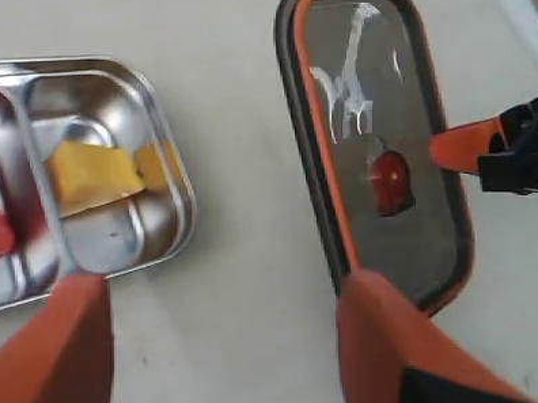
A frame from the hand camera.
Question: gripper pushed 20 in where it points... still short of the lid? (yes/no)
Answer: No

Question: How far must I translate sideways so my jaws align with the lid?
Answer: Right 3.5 in

